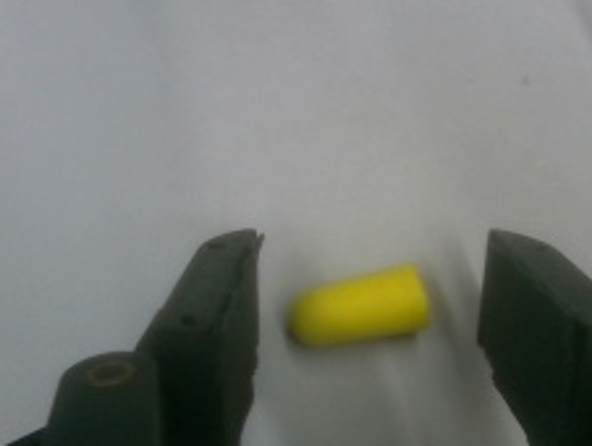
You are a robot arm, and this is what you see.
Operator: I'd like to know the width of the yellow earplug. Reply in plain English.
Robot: About 1.1 cm across.
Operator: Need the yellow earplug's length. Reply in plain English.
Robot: About 2.5 cm, I think.
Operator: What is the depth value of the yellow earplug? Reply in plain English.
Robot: About 10.1 cm.
